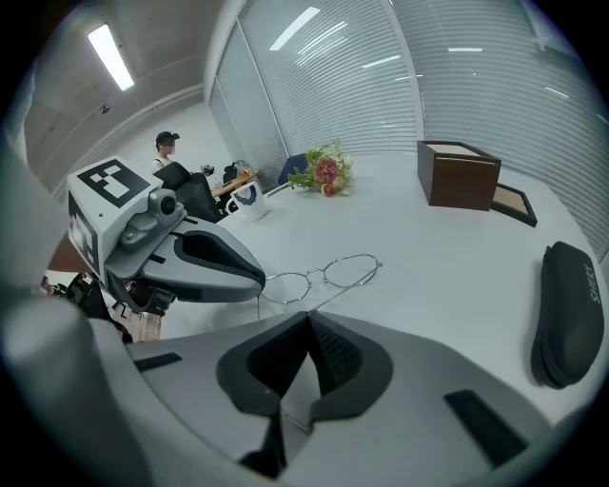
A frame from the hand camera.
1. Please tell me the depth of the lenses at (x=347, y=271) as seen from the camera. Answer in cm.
Around 17.3cm.
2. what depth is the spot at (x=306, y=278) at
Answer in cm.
I'd estimate 18.5cm.
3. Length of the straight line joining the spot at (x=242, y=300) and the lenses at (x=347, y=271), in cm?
About 12.3cm, straight-line.
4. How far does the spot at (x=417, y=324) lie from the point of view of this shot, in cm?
Somewhere near 10.0cm.
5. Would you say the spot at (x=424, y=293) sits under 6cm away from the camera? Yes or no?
no
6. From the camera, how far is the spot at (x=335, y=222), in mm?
The depth is 266mm.
